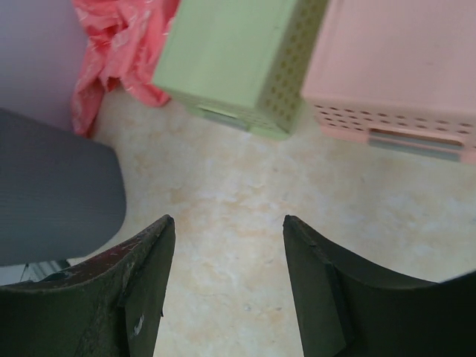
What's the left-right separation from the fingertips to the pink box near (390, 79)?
5.0 in right, more or less.
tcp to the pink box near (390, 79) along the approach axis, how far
5.1 in ahead.
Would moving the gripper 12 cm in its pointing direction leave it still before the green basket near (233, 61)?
Yes.
